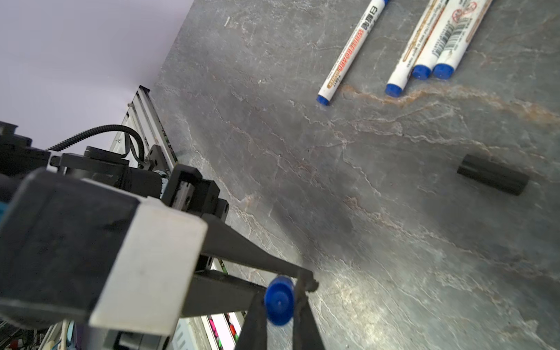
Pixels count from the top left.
- What distance is the point at x=91, y=110 from the camera at?
- 56.1 cm.
- Which is nearest the camera out of the point at x=546, y=301 and the point at x=382, y=170?
- The point at x=546, y=301.
- Estimate depth: the point at x=419, y=98.
- 19.5 cm.
- depth of the point at x=59, y=249
- 5.4 cm.
- The point at x=46, y=46 is it farther from camera than the point at x=526, y=149? Yes or no?
- Yes.
